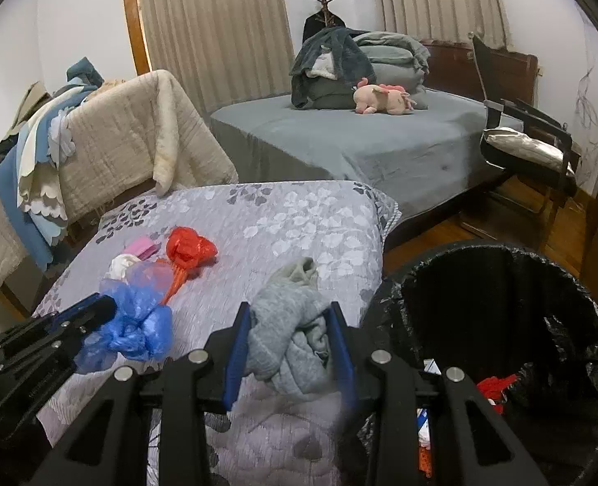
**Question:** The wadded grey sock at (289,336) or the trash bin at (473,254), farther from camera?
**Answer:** the trash bin

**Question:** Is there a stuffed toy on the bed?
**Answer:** Yes, a pink one.

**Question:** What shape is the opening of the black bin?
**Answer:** The opening of the bin is round.

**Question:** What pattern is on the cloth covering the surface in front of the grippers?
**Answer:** It has a pattern of flowers and leaves.

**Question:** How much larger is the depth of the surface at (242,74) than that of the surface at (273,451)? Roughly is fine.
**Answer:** 195 cm

